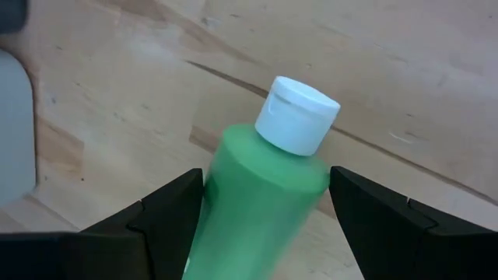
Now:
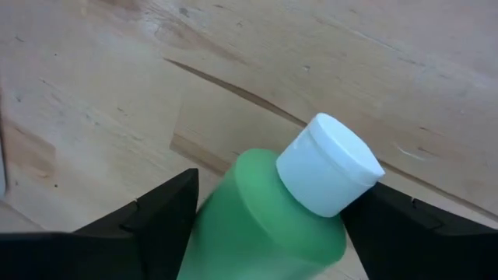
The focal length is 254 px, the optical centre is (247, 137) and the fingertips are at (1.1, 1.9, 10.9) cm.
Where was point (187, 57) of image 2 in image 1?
[205, 58]
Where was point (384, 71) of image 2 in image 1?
[374, 66]
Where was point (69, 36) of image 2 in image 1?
[102, 43]
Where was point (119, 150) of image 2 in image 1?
[141, 143]
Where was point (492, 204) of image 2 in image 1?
[474, 182]
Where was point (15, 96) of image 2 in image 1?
[50, 97]
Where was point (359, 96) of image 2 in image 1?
[354, 88]
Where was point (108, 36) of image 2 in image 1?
[137, 42]
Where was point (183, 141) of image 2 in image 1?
[202, 135]
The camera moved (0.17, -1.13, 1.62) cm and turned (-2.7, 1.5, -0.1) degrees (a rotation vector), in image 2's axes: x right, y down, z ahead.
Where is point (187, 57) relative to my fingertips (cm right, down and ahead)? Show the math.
Match in image 1: (205, 58)
Lens distortion: small, but the point shifts too little to triangulate reliably
Depth ≈ 11.6 cm
Right of the camera = (x - centre x) · depth / focal length = (187 - 247) · 11.6 / 254 = -2.7 cm
Down from the camera = (y - centre y) · depth / focal length = (57 - 137) · 11.6 / 254 = -3.7 cm
From the fingertips = (right, down, depth) - fingertips = (-2.7, -3.7, 11.6) - (1.1, 1.9, 10.9) = (-3.8, -5.6, 0.7) cm
Between the fingers? no
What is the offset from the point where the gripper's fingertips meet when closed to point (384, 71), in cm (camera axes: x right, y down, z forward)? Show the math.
Match in image 1: (374, 66)
Lens distortion: small
Corrected for the turn = (374, 66) rotated by (2.7, -1.5, 0.1) degrees = (368, 54)
Parallax in y = 54 - 71 = -17 px
Pixels from centre = 54 - 137 = -83 px
Depth = (focal length · move down - pixels from centre · move ahead) / parallax = (254 · (-1.13) - (-83) · 1.62) / (-17) = (-287.02 - (-134.46)) / (-17) = -152.56 / (-17) = 9.0 cm
Right of the camera = (x - centre x) · depth / focal length = (384 - 247) · 9.0 / 254 = 4.9 cm
Down from the camera = (y - centre y) · depth / focal length = (71 - 137) · 9.0 / 254 = -2.3 cm
From the fingertips = (right, down, depth) - fingertips = (4.9, -2.3, 9.0) - (1.1, 1.9, 10.9) = (3.8, -4.2, -1.9) cm
Between the fingers? no
